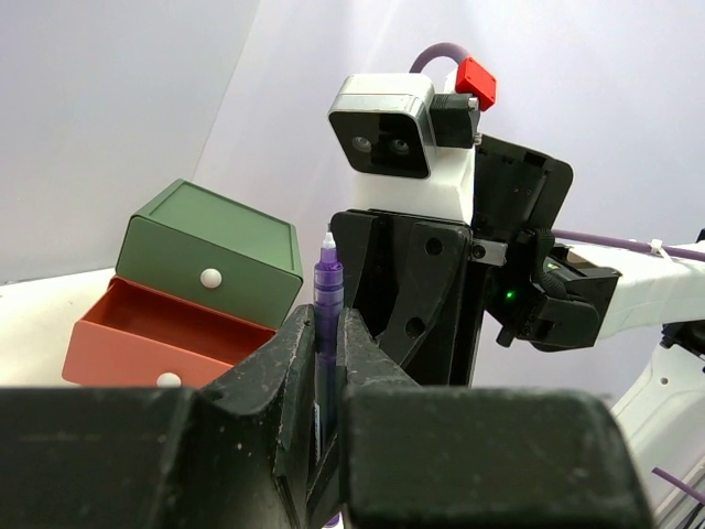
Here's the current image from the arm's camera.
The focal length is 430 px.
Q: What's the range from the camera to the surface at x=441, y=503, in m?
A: About 0.030 m.
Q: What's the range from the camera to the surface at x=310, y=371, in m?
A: About 0.103 m.
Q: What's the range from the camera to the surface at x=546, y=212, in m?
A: About 0.262 m.
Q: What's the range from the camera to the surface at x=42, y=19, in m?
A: About 0.510 m.
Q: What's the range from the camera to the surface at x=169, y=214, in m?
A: About 0.465 m.
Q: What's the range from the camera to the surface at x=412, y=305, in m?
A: About 0.173 m.
